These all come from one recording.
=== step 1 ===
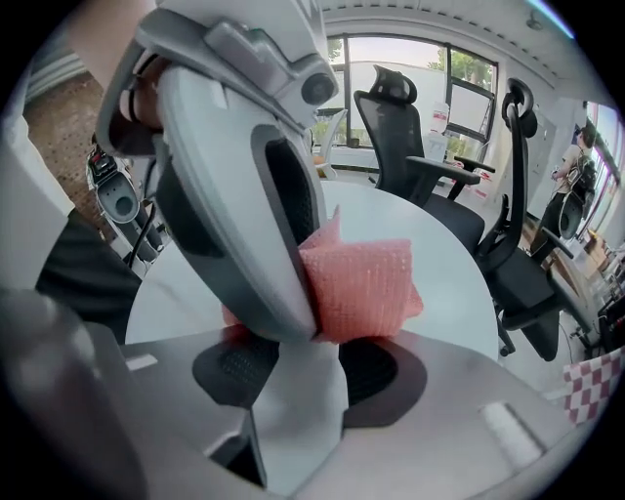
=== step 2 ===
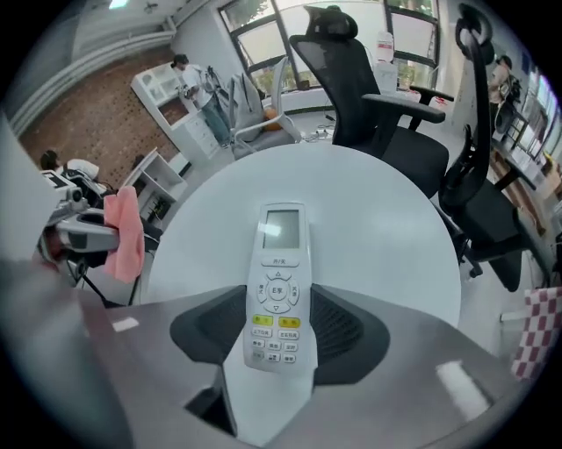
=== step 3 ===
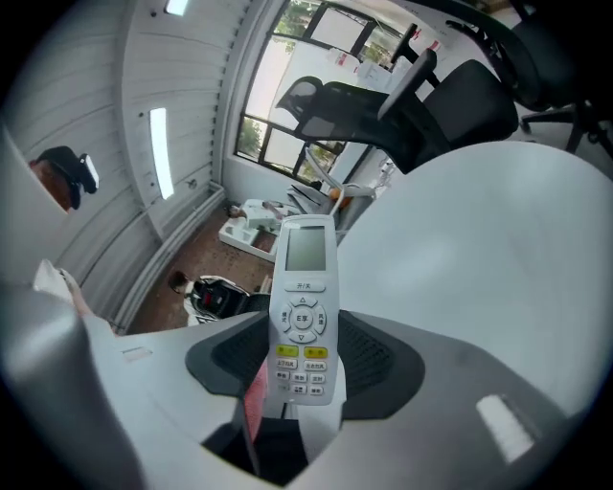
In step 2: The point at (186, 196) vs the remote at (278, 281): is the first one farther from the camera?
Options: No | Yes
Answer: Yes
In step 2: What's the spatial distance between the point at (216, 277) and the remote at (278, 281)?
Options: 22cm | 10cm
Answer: 10cm
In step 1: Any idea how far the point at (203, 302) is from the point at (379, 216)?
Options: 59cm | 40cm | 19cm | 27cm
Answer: 27cm
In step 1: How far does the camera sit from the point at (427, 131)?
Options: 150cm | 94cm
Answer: 150cm
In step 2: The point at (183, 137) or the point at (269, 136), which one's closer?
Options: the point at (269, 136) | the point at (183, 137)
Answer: the point at (269, 136)
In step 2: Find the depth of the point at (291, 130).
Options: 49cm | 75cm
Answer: 75cm
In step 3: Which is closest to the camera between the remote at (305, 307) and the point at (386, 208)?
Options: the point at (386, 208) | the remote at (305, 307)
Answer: the remote at (305, 307)
